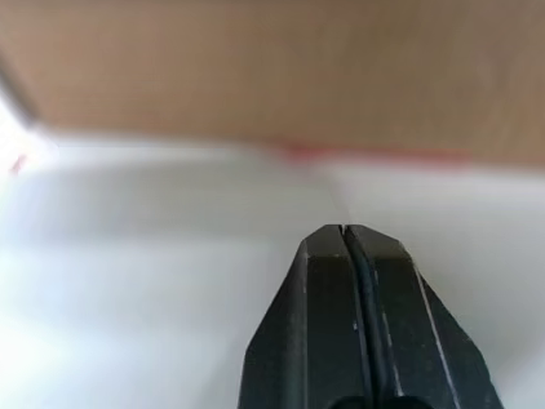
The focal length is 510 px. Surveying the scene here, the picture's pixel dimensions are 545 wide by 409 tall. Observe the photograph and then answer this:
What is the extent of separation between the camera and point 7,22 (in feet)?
0.296

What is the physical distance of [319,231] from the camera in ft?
0.280

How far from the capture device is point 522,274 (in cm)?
9.9

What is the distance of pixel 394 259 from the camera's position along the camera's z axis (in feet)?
0.241

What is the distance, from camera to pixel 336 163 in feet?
0.363

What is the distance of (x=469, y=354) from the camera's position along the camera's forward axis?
0.061 m

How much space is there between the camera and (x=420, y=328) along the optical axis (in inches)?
2.47

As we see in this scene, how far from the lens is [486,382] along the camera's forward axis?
2.28 inches

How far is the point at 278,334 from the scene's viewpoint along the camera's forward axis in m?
0.066
